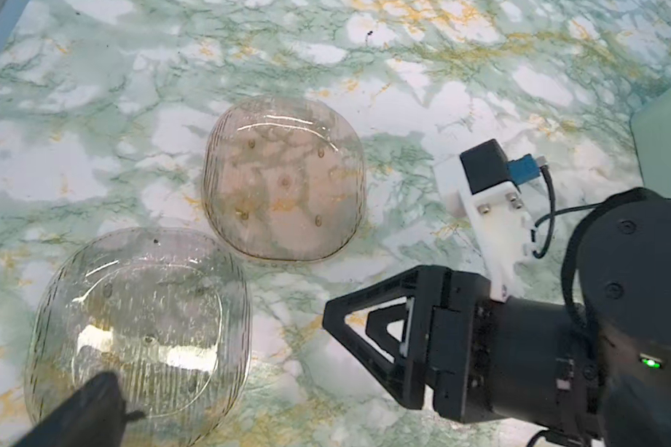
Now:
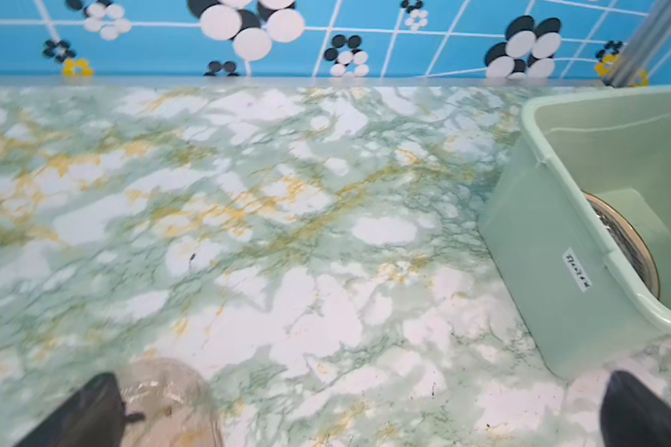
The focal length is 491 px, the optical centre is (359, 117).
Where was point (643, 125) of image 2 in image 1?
out of view
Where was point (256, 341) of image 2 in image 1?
[411, 126]
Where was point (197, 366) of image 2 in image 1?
[358, 122]
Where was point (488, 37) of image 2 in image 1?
out of view
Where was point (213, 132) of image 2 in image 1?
out of view
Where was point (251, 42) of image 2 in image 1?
out of view
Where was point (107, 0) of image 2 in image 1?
out of view
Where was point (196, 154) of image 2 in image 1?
out of view
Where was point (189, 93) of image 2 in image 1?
out of view
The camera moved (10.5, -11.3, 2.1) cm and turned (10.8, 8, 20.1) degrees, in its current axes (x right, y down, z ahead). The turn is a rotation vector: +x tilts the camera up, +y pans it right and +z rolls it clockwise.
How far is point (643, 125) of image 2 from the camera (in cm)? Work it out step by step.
Same point in image 1: out of view, so can't triangulate
Depth ~ 65.6 cm
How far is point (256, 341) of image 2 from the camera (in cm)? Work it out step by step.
Same point in image 1: (411, 126)
Lens distortion: small, but non-square pixels can throw off triangulation
Depth ~ 49.2 cm
